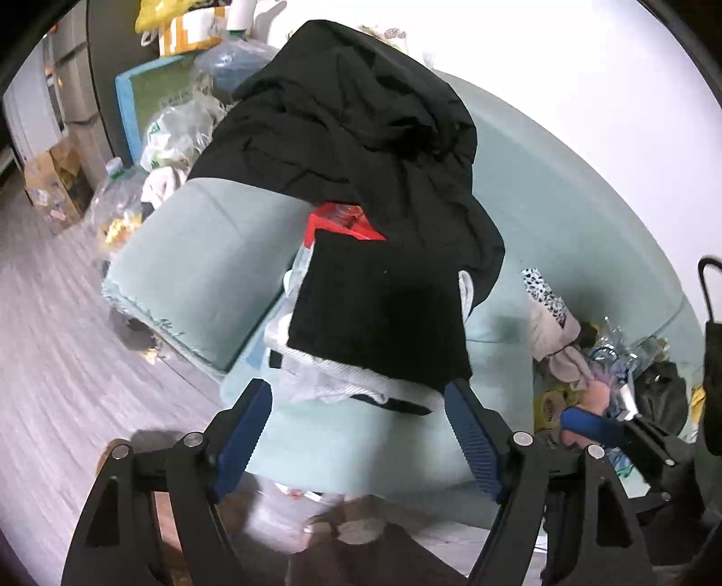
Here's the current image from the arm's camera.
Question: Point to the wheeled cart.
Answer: Not in this picture.

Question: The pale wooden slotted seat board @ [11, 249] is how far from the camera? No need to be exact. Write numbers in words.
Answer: Pale wooden slotted seat board not visible.

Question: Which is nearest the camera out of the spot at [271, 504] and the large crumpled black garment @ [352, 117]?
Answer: The large crumpled black garment @ [352, 117].

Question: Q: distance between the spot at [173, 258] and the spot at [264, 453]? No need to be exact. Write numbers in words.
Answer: Thirty centimetres.

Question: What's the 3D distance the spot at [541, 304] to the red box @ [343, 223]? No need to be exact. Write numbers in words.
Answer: Forty-six centimetres.

